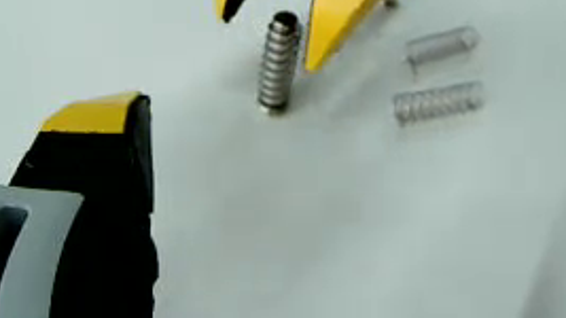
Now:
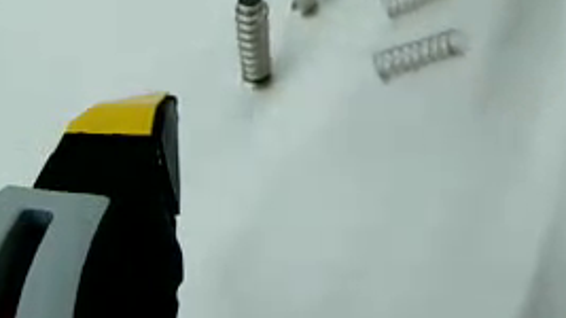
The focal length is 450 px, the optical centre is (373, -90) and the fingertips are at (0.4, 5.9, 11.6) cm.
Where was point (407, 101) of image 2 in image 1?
[424, 146]
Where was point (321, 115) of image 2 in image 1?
[337, 148]
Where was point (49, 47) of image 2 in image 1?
[53, 37]
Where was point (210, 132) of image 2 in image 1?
[220, 149]
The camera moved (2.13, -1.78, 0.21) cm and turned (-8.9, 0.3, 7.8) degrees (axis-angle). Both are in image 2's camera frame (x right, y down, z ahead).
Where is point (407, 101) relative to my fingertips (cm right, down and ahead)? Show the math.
Match in image 1: (424, 146)
Lens distortion: too large to triangulate
Estimated depth ~ 22.1 cm
Right of the camera ~ 1.8 cm
Down from the camera ~ 10.1 cm
From the fingertips = (right, down, depth) - fingertips = (1.8, 10.1, 22.1) - (0.4, 5.9, 11.6) = (1.4, 4.2, 10.5) cm
Between the fingers? no
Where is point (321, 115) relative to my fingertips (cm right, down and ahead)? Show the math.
Match in image 1: (337, 148)
Lens distortion: too large to triangulate
Estimated depth ~ 20.7 cm
Right of the camera ~ -2.6 cm
Down from the camera ~ 10.2 cm
From the fingertips = (right, down, depth) - fingertips = (-2.6, 10.2, 20.7) - (0.4, 5.9, 11.6) = (-3.0, 4.3, 9.1) cm
Between the fingers? no
